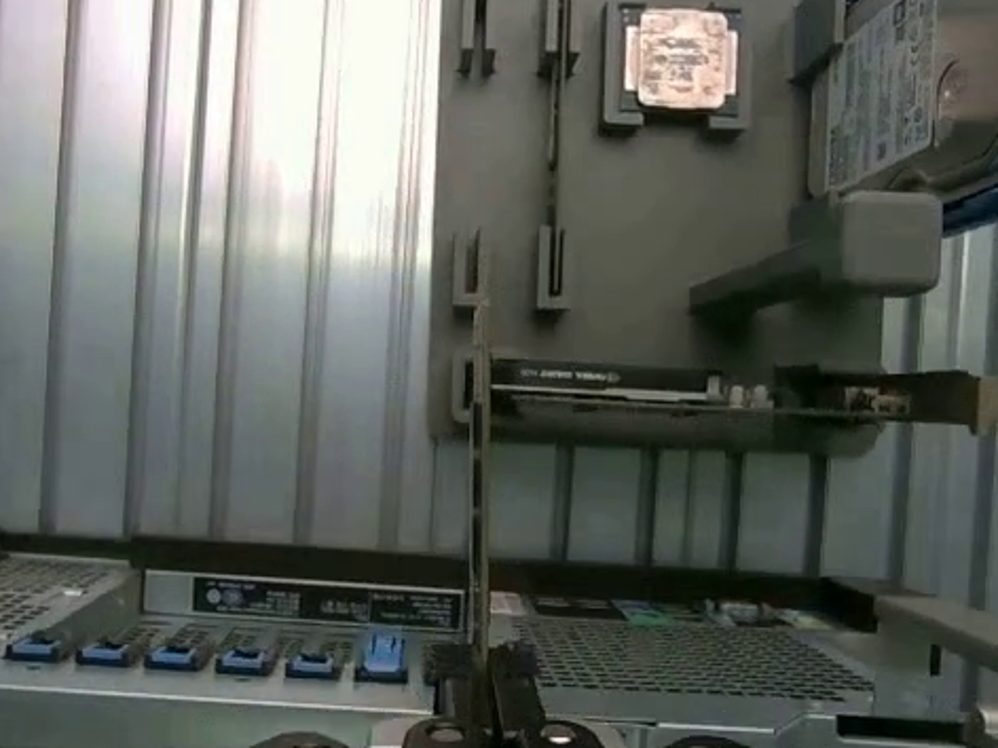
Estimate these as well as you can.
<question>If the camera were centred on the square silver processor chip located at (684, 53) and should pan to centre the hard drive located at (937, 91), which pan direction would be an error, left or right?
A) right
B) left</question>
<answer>B</answer>
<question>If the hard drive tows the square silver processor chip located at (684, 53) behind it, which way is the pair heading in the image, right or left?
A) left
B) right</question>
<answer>B</answer>
